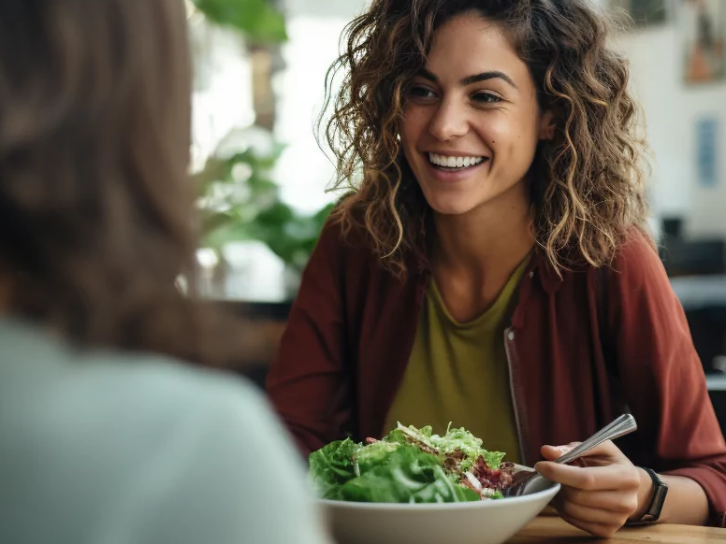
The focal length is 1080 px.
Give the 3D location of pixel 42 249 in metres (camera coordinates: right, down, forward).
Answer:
(-0.16, -0.01, 0.56)

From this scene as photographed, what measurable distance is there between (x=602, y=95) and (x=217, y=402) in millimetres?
1370

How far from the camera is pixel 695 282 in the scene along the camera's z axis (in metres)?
4.08

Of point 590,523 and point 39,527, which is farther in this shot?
point 590,523

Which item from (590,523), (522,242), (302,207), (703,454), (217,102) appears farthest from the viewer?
(217,102)

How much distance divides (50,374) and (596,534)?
0.85m

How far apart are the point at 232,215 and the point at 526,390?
3.22 metres

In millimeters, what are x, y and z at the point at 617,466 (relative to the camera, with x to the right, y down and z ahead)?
(287, 220, 1222)

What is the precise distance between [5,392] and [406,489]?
67cm

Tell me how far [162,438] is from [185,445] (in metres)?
0.01

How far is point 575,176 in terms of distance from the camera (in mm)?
1729

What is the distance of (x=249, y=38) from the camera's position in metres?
6.16

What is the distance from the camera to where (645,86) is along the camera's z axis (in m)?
5.01

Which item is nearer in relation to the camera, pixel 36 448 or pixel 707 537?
pixel 36 448

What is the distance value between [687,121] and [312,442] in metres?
3.45

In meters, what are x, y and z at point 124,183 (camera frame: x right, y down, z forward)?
(-0.13, -0.05, 0.60)

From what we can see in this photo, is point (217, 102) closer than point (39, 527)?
No

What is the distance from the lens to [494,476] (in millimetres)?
1239

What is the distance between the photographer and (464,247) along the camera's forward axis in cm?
181

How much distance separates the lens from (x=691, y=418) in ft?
4.97

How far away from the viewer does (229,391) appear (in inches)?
20.6

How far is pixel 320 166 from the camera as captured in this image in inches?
266

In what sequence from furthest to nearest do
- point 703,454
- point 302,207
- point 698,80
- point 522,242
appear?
point 302,207 > point 698,80 > point 522,242 > point 703,454
